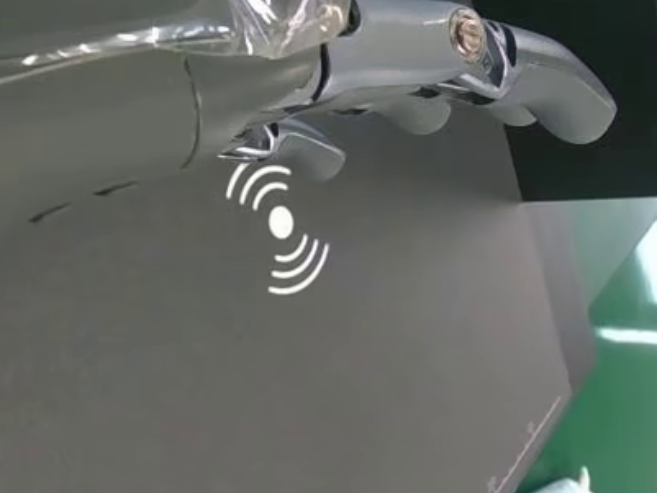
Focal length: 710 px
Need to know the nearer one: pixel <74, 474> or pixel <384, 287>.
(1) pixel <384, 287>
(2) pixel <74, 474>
(2)
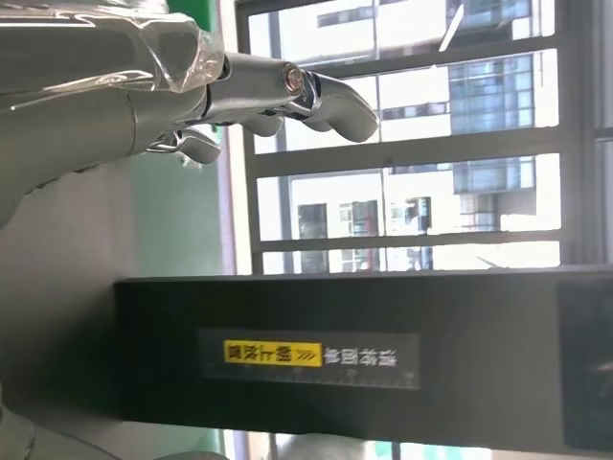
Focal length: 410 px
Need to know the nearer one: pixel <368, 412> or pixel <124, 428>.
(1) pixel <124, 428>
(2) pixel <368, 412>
(2)
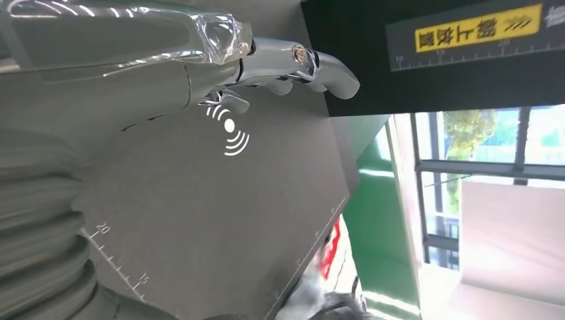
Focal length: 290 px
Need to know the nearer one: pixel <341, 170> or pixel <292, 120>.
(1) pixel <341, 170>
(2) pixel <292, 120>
(2)
